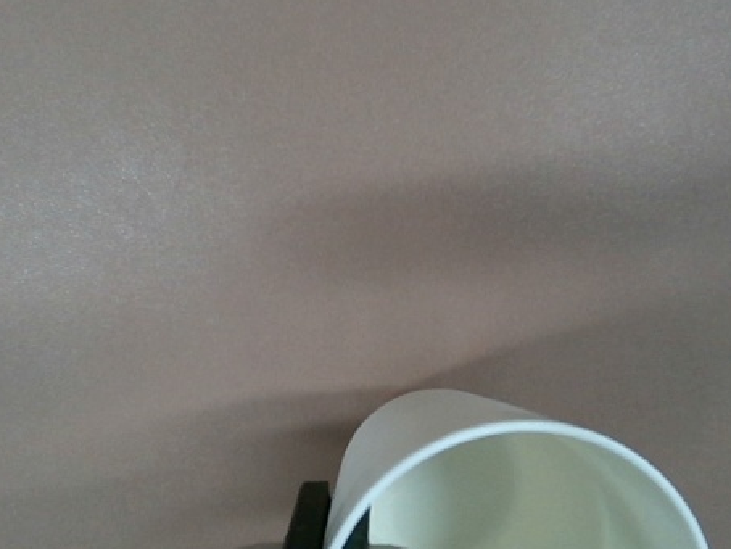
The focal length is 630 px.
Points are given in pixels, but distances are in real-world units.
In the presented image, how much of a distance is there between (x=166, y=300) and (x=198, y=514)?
0.07 metres

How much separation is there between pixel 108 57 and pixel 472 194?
0.12m

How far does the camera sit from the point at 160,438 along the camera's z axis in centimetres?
20.3

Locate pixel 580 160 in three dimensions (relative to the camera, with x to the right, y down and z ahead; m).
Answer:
(0.070, -0.037, 0.203)

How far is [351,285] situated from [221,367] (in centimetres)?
5.0

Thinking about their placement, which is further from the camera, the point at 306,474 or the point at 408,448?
the point at 306,474

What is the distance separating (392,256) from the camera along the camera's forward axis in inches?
7.95

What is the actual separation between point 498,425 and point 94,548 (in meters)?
0.15

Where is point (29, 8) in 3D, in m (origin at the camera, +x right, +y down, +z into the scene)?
(-0.099, -0.079, 0.189)

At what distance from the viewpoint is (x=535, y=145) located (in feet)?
0.66

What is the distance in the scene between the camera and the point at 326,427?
205 millimetres

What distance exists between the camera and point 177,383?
201 mm

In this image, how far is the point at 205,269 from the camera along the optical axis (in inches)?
7.82

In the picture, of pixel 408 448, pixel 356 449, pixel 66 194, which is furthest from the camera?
pixel 66 194

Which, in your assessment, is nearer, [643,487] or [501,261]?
[643,487]

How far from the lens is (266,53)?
194 millimetres

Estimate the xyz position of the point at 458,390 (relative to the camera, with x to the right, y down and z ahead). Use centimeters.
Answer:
(3.1, 3.9, 20.7)

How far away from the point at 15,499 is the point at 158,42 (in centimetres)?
15.4

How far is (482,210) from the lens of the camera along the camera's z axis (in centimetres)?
20.2

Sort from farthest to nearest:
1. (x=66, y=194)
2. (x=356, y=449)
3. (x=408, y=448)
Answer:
(x=66, y=194)
(x=356, y=449)
(x=408, y=448)

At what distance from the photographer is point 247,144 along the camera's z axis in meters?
0.20

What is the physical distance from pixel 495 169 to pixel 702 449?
124 millimetres

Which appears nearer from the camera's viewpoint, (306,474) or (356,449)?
(356,449)
